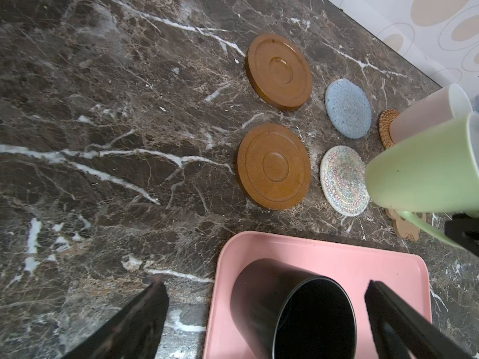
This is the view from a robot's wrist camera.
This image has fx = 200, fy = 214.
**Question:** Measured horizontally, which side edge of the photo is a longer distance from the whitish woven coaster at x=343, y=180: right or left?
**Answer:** left

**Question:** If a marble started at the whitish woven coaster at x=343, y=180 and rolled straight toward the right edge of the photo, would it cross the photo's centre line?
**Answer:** no

